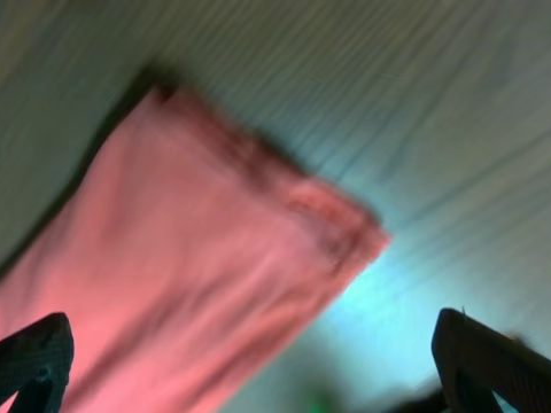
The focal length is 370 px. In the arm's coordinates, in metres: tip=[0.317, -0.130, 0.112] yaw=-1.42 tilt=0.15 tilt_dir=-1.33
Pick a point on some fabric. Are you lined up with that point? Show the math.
Fabric: pixel (202, 246)
Where the gripper would land: (217, 178)
Error right in the picture ≈ -0.011 m
Error up in the picture ≈ -0.044 m
Picture right, in the arm's axes = (cos(yaw), sin(yaw)) = (cos(-1.42), sin(-1.42)) = (0.150, -0.989)
Picture up, in the arm's axes = (-sin(yaw), cos(yaw)) = (0.989, 0.150)
Move = error right × picture right + error up × picture up = -0.011 × (0.150, -0.989) + (-0.044) × (0.989, 0.150) = (-0.045, 0.004) m
Target = tip + move = (0.317, -0.130) + (-0.045, 0.004) = (0.272, -0.126) m
Distance to move = √((-0.045)² + 0.004²) = 0.045 m
Lined up (within 0.02 m)? 0.045 ≥ 0.02, so no
